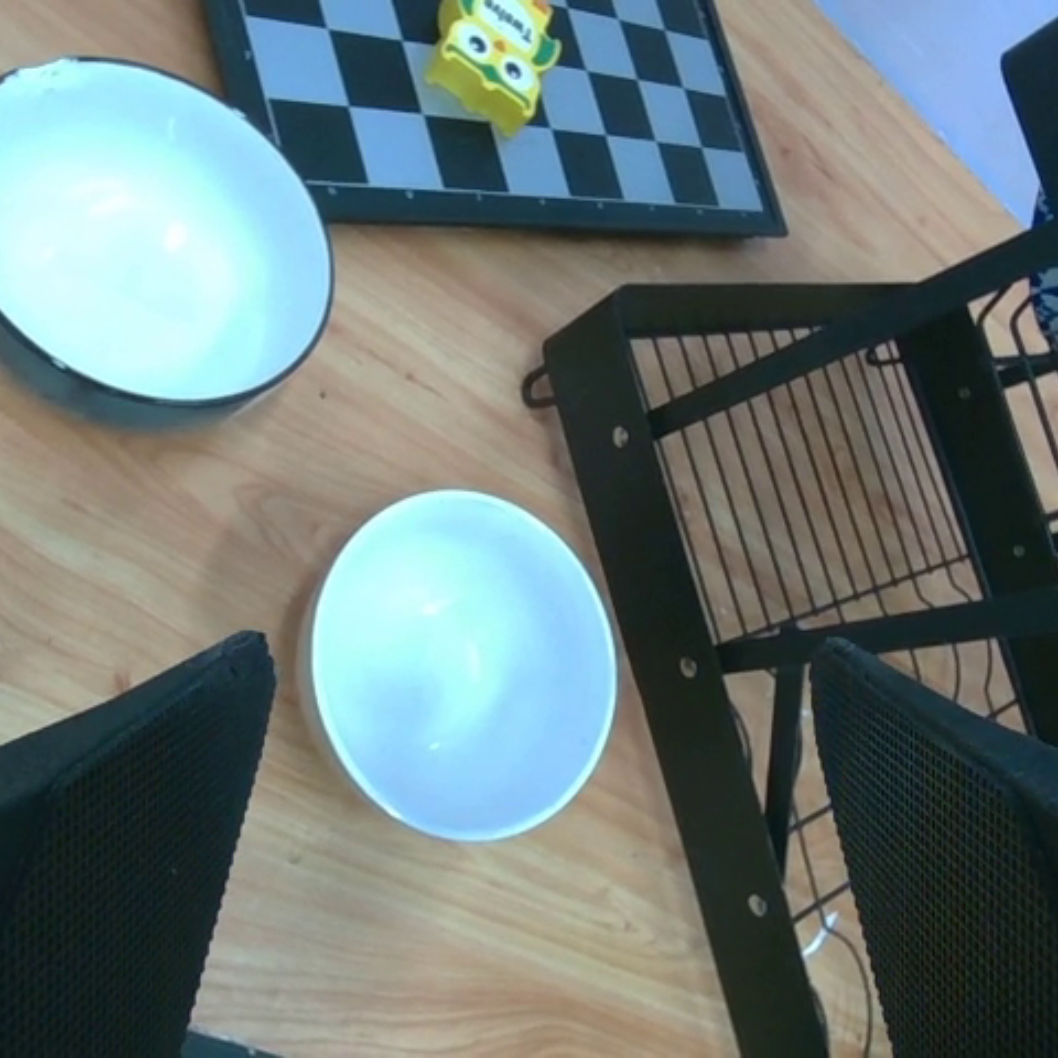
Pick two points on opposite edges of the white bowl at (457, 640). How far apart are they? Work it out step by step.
Actual size ≈ 11.3 cm
Edge pixels: (344, 549), (581, 786)
Size in the image = √((581 − 344)² + (786 − 549)²) = 335 px
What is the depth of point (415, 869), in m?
0.348
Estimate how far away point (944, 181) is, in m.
0.710
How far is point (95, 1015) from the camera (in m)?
0.091
